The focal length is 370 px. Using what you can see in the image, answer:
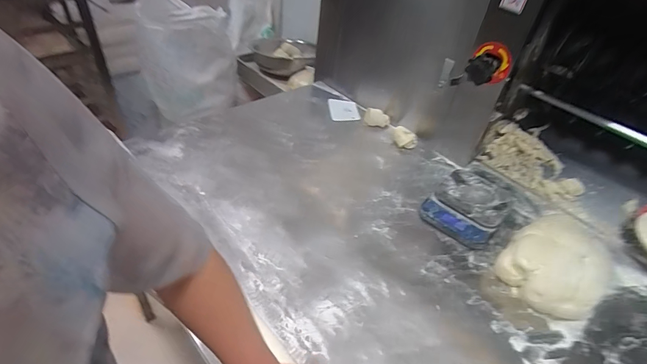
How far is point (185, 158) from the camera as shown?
0.886m

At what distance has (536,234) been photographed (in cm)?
71.3

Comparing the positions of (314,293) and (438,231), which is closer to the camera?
(314,293)

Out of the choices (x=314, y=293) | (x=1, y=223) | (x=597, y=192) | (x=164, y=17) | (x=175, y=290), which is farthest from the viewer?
(x=164, y=17)

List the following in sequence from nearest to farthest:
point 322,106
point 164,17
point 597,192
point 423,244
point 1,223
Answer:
point 1,223 < point 423,244 < point 597,192 < point 322,106 < point 164,17

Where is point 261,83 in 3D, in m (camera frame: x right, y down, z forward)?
(-0.297, -0.474, 1.759)

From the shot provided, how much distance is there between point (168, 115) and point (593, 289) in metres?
1.628

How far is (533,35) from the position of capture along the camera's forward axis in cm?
79.8

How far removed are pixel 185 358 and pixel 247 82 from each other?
4.116ft

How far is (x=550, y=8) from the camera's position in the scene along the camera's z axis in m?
0.734

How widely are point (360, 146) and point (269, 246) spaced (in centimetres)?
42.6

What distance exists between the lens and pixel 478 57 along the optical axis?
31.09 inches

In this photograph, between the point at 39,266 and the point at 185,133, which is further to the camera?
the point at 185,133

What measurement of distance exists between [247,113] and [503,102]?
69.7 cm

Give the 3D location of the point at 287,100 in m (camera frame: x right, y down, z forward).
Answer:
(-0.115, -0.261, 1.169)

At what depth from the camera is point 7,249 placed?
0.581ft

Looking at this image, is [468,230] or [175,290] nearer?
[175,290]

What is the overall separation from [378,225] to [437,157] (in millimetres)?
326

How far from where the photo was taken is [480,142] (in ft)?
3.202

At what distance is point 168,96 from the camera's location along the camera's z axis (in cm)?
155.6

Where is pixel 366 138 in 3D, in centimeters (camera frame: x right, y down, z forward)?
(12.3, -12.5, 104.6)

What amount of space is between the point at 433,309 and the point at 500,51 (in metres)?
0.561

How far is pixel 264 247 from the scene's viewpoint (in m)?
0.713
